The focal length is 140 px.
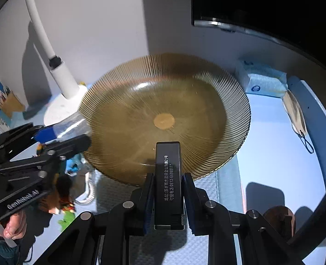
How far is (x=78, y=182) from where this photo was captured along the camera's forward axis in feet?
0.632

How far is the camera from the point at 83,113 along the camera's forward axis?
0.693ft

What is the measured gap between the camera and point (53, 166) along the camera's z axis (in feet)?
0.299

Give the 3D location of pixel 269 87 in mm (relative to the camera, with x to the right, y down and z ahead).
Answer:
(268, -119, 274)

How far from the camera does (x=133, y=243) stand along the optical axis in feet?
0.496

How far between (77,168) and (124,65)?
8.80 inches

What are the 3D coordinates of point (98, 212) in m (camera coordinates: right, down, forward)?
(-0.101, 0.123, 0.179)

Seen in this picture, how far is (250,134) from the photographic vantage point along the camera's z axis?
23.8cm

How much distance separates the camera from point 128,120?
266 millimetres

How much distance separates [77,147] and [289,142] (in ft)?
1.221

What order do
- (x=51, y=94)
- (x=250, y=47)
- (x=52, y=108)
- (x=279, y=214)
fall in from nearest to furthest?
(x=279, y=214)
(x=250, y=47)
(x=52, y=108)
(x=51, y=94)

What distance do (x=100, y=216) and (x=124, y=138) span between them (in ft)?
0.593

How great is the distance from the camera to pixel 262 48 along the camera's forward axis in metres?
0.265

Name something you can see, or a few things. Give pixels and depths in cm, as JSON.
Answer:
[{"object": "black printed box", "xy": [168, 180], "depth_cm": 11.3}, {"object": "blue counter", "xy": [273, 138], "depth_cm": 22.8}, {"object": "amber ribbed bowl", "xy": [165, 106], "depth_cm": 28.2}]

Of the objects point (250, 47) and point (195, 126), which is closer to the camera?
point (195, 126)

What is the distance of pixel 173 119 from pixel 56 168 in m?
0.209

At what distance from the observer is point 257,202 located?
16.7 centimetres

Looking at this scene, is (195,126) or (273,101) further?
(273,101)
